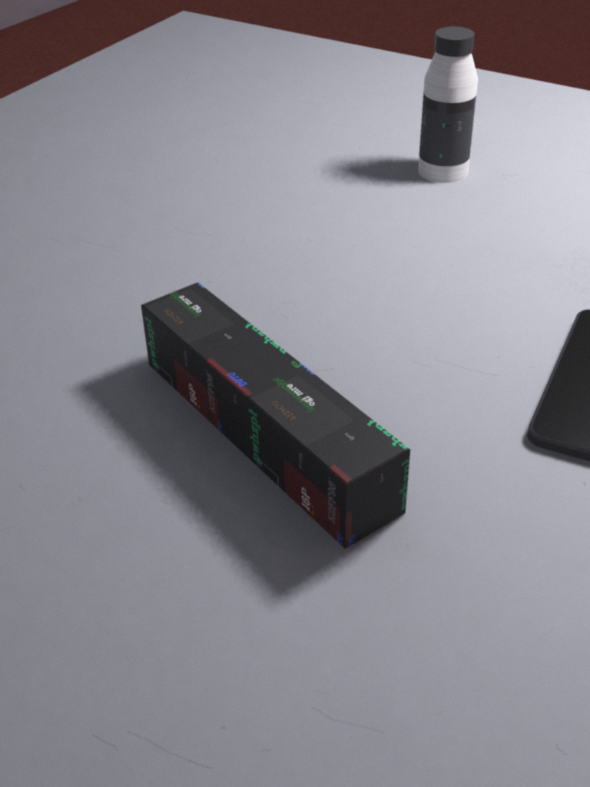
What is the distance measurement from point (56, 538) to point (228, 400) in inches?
4.68

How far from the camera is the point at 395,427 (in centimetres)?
58.0

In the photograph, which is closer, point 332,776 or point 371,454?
point 332,776

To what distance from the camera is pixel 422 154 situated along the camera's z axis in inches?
32.10

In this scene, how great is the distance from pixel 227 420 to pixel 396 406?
0.105m

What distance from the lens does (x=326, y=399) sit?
52.6 cm

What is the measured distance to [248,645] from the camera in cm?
46.1

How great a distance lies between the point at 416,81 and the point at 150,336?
0.519 m

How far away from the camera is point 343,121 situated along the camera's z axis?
91.7 cm

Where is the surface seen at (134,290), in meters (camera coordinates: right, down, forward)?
(-0.115, -0.074, 0.699)

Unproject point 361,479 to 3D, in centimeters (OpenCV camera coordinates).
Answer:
(3.3, 4.2, 48.2)

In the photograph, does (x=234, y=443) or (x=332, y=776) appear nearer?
(x=332, y=776)

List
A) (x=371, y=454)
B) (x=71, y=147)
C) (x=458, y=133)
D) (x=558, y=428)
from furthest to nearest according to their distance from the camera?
(x=71, y=147), (x=458, y=133), (x=558, y=428), (x=371, y=454)

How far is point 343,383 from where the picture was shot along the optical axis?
2.012 feet

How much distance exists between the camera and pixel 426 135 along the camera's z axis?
802mm

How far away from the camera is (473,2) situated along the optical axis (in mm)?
4066

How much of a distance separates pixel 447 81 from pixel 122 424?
0.388 meters
